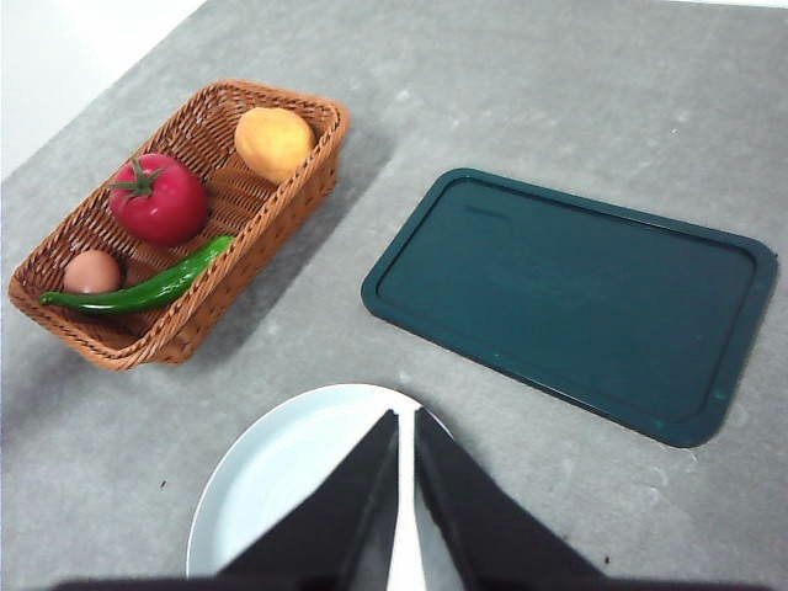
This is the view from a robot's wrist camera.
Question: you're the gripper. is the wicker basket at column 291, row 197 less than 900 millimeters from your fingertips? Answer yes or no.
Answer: yes

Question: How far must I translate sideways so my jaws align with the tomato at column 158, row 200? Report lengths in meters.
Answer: left 0.215 meters

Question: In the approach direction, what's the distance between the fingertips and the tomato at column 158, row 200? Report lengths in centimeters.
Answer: 38.2 centimeters

